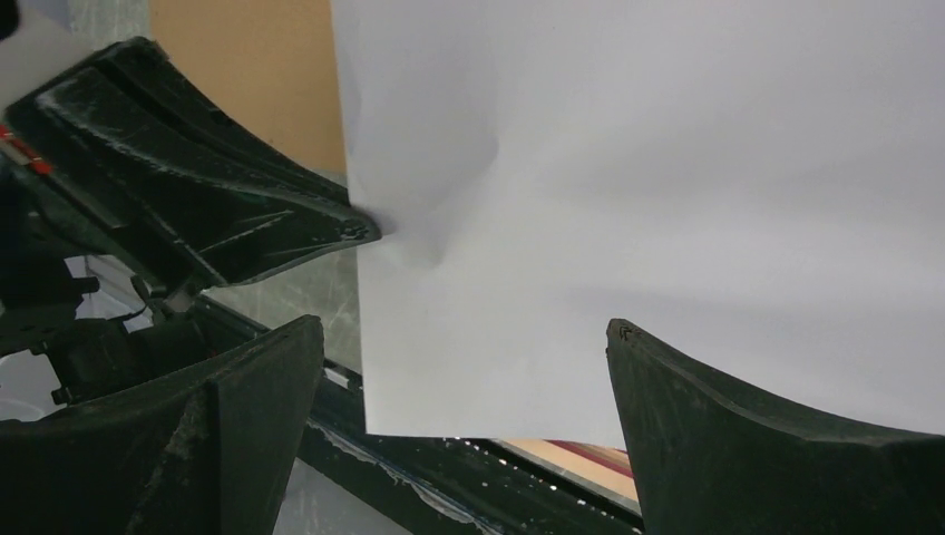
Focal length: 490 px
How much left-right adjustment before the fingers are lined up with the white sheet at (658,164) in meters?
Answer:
0.100 metres right.
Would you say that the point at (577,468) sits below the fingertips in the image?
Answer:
Yes.
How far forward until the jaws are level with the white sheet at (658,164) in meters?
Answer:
0.127 metres.
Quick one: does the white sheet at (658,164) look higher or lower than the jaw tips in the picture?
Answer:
Higher.
